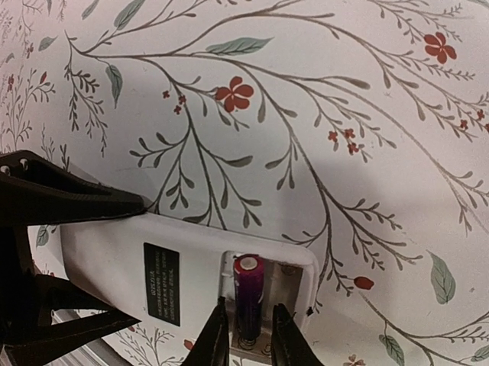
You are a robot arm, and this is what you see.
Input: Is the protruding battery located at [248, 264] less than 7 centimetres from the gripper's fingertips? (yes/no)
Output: yes
